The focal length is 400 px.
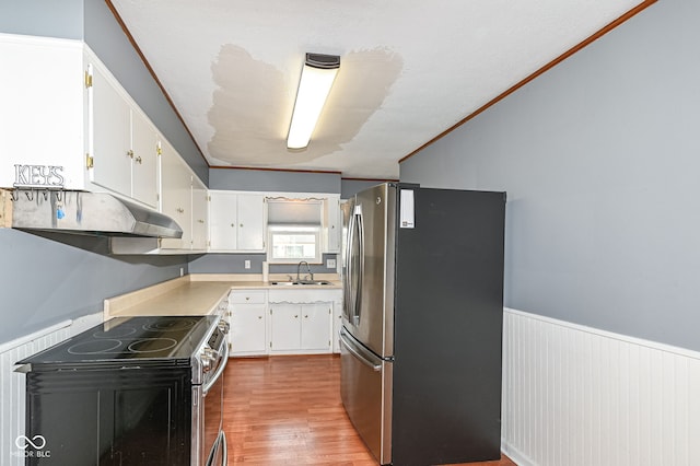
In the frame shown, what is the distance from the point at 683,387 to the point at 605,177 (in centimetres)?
99

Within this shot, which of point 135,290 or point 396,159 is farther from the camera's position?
point 396,159

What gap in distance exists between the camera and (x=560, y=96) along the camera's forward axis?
2336 millimetres

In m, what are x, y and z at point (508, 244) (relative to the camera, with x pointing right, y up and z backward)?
(1.10, -0.08, -2.78)

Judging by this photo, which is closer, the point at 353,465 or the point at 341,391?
the point at 353,465

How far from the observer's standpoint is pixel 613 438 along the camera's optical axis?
74.5 inches

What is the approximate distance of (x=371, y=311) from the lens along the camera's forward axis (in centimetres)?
270

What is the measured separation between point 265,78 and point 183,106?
909 mm

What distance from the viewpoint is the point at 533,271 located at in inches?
99.4

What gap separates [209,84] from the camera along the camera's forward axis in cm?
269

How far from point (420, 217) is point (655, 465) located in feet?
5.25

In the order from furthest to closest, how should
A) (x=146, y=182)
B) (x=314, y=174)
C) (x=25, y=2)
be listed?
(x=314, y=174), (x=146, y=182), (x=25, y=2)

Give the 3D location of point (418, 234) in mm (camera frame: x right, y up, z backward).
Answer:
(429, -10, -2502)

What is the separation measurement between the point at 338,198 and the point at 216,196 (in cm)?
166

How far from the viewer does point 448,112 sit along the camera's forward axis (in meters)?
3.25

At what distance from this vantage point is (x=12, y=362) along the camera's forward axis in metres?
1.49

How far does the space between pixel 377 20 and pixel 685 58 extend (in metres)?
1.32

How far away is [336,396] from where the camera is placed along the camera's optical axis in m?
3.75

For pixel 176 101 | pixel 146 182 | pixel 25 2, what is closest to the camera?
pixel 25 2

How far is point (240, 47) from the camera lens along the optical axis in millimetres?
2213

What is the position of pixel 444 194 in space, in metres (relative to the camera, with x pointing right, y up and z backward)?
(0.61, 0.25, -2.56)

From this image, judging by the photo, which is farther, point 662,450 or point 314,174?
point 314,174

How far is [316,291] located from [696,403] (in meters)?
3.96
